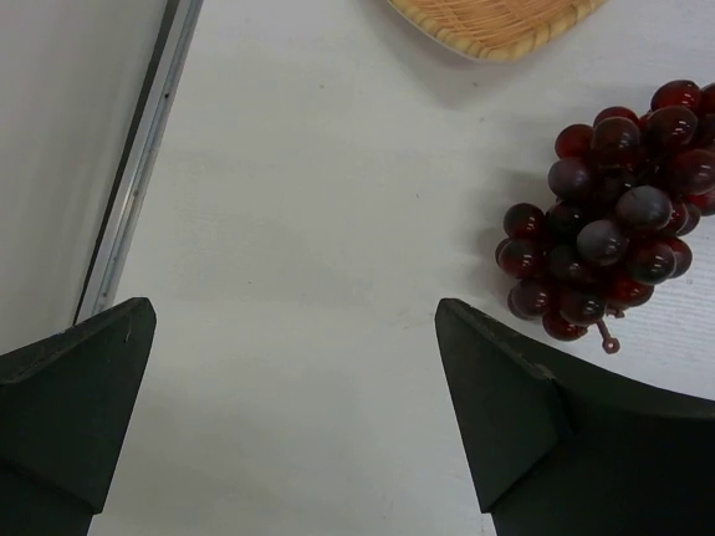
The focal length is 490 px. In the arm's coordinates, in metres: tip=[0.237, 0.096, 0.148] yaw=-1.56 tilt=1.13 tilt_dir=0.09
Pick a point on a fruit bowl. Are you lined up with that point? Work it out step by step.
Fruit bowl: pixel (493, 5)
Spot straight below the gripper: (338, 339)
Error right in the image ≈ 0.100 m
Error up in the image ≈ 0.196 m
Image right, in the arm's axes = (cos(yaw), sin(yaw)) = (cos(-1.56), sin(-1.56)) = (0.011, -1.000)
Image up, in the arm's axes = (-sin(yaw), cos(yaw)) = (1.000, 0.011)
Move = error right × image right + error up × image up = 0.100 × (0.011, -1.000) + 0.196 × (1.000, 0.011) = (0.197, -0.098) m
Goal = tip + move = (0.237, 0.096) + (0.197, -0.098) = (0.434, -0.002) m
Distance to move = √(0.197² + (-0.098)²) = 0.220 m
Lined up (within 0.02 m)? 0.220 ≥ 0.02, so no
